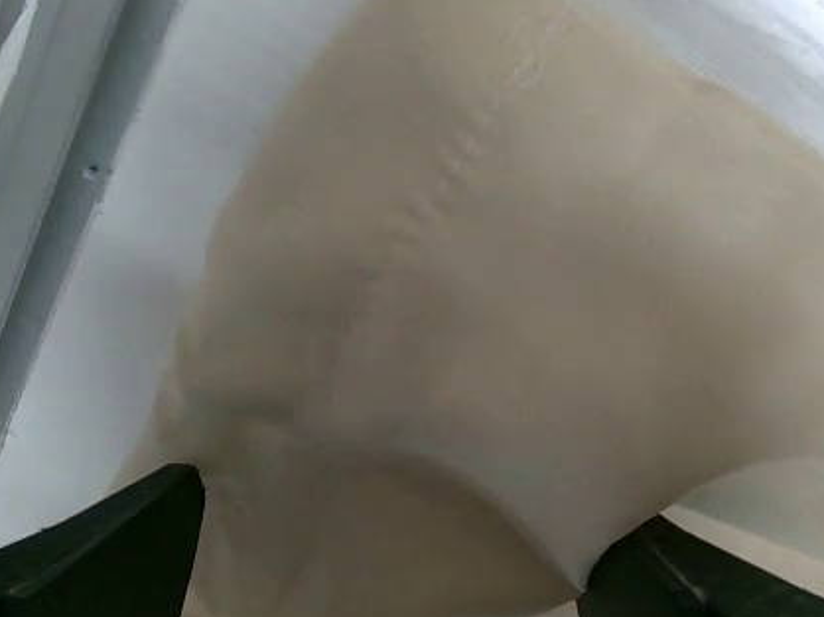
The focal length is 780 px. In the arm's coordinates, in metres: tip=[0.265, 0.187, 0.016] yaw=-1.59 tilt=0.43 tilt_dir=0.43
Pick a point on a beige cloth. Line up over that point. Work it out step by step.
Beige cloth: pixel (535, 292)
Spot straight below the gripper: (382, 471)
Error right in the image ~ 0.027 m
Error up in the image ~ 0.039 m
Image right, in the arm's axes = (cos(yaw), sin(yaw)) = (cos(-1.59), sin(-1.59)) = (-0.019, -1.000)
Image up, in the arm's axes = (-sin(yaw), cos(yaw)) = (1.000, -0.019)
Move = error right * image right + error up * image up = 0.027 * (-0.019, -1.000) + 0.039 * (1.000, -0.019) = (0.038, -0.028) m
Goal = tip + move = (0.265, 0.187) + (0.038, -0.028) = (0.303, 0.159) m
Distance to move = sqrt(0.038**2 + (-0.028)**2) = 0.047 m
Lined up before the move (within 0.02 m)? 0.047 >= 0.02, so no
